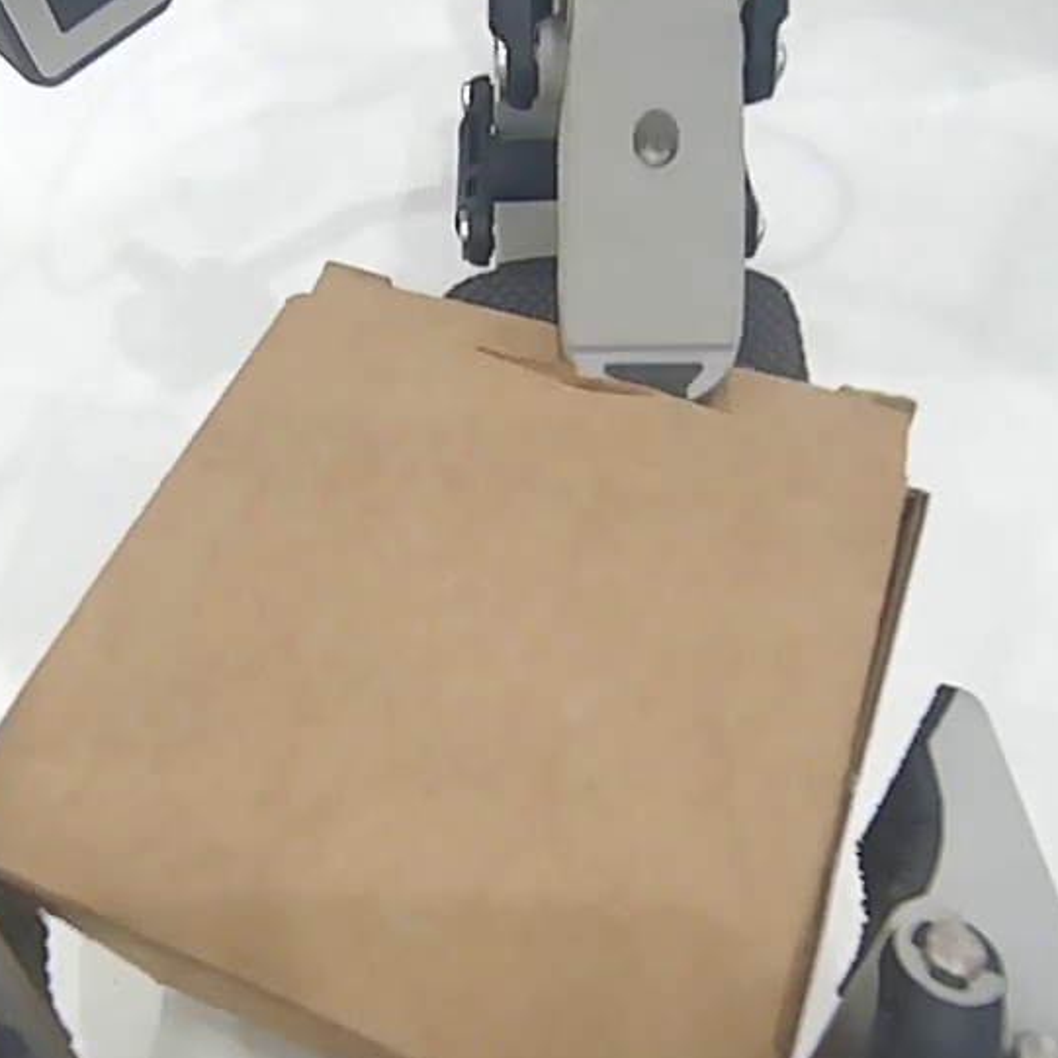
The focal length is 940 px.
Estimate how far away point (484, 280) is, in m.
0.18
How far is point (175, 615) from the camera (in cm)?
10.1
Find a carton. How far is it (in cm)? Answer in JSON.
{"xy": [466, 693], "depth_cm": 9.9}
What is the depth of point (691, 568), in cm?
10.7
